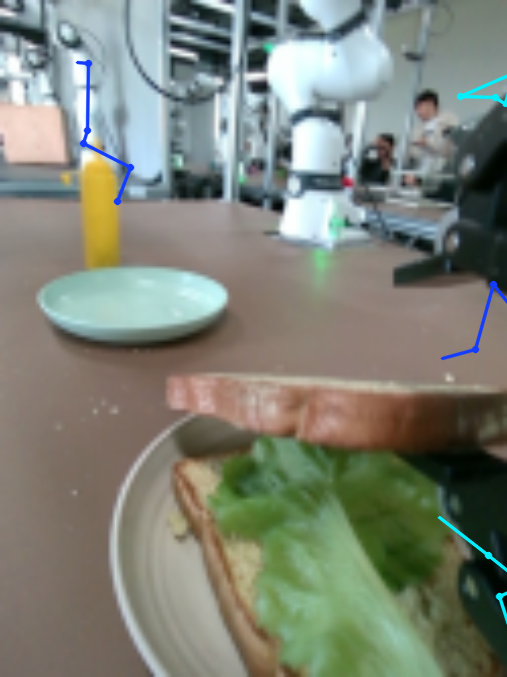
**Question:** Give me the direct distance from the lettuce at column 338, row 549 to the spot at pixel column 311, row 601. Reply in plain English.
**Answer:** The distance is about 2.1 cm.

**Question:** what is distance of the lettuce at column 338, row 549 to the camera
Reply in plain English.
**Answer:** That's 15.7 cm.

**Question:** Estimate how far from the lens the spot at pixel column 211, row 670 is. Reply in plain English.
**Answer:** Its depth is about 14.6 cm.

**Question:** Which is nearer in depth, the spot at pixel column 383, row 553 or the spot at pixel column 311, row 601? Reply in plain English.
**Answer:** The spot at pixel column 311, row 601, it seems.

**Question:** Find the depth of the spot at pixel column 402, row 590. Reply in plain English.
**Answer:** 16.5 cm or so.

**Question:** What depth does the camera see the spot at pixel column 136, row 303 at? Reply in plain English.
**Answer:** The spot at pixel column 136, row 303 sits about 47.1 cm away.

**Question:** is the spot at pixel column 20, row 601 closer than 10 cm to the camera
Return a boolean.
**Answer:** False

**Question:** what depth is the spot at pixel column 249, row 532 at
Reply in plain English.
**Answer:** Around 17.7 cm.

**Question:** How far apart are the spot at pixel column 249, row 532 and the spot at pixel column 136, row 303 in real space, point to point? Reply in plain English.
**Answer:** I'd say 34.6 cm.

